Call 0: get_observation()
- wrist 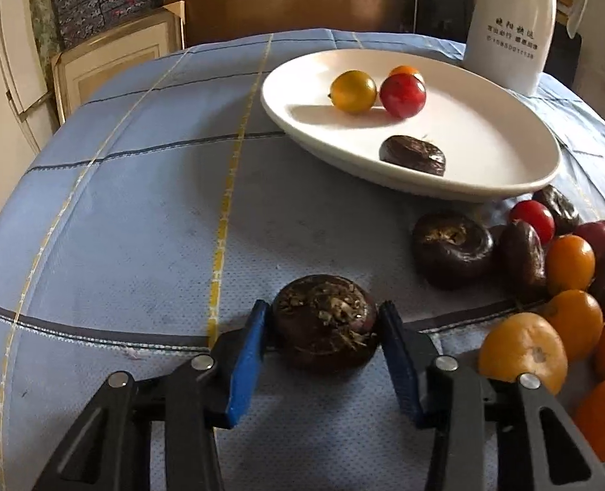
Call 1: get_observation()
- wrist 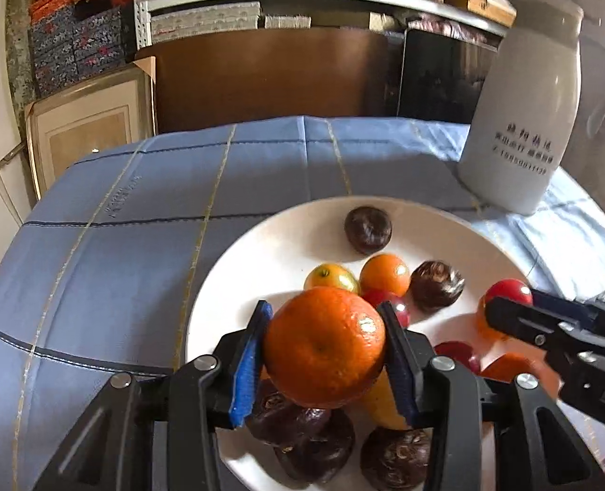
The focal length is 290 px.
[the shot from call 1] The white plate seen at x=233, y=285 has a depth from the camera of 199 mm.
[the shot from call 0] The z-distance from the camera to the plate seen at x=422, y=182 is 129 mm.
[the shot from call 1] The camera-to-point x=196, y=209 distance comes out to 303 mm.
